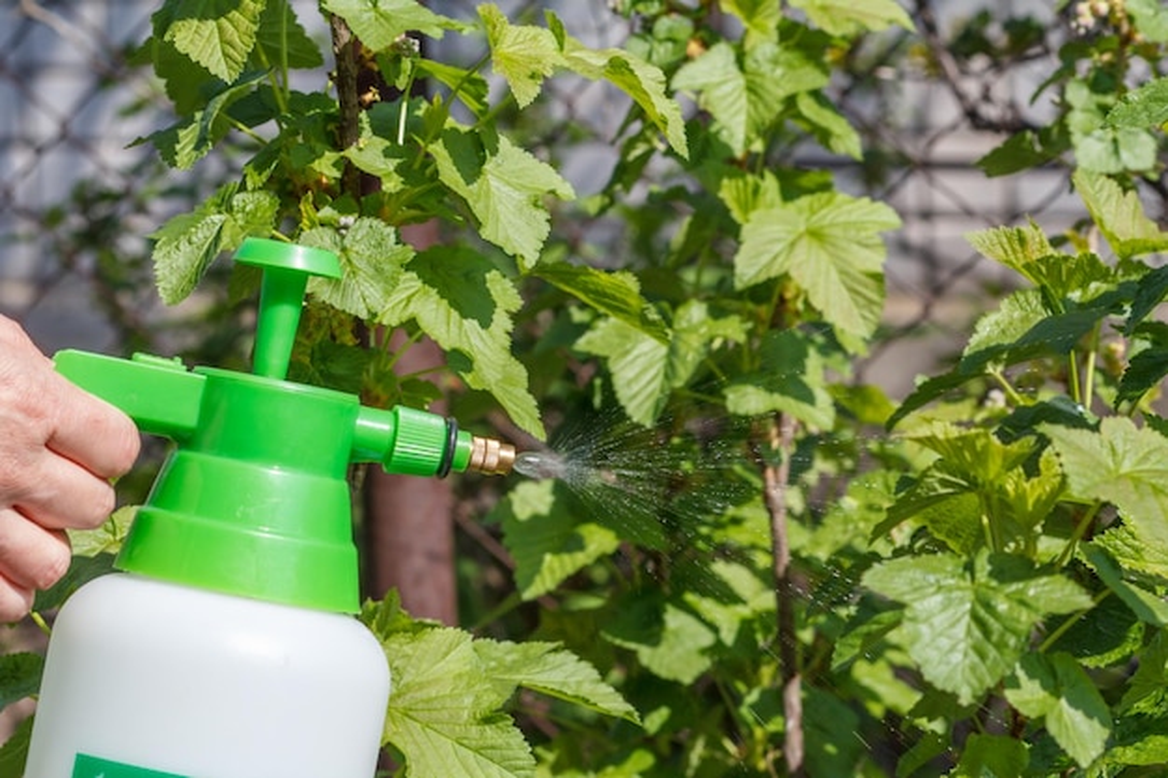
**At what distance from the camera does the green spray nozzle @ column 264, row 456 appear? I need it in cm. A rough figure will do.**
102cm

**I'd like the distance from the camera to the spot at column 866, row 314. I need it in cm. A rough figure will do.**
139cm

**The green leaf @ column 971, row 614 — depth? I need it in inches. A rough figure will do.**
42in

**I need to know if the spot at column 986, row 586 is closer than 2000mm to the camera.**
yes

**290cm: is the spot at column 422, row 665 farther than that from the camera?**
no

